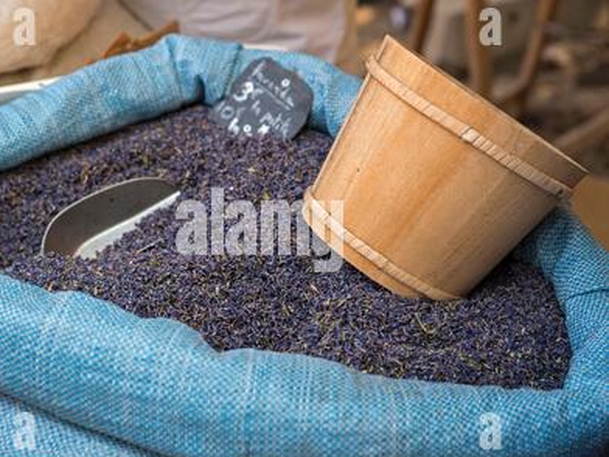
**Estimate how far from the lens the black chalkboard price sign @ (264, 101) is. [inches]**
41.7

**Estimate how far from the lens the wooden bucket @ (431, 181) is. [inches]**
34.2

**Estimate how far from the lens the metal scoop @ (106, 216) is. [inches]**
39.7

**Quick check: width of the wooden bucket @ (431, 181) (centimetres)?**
16.4

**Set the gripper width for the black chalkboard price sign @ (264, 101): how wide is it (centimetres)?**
8.2

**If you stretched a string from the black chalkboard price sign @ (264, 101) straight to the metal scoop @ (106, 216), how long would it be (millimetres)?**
164

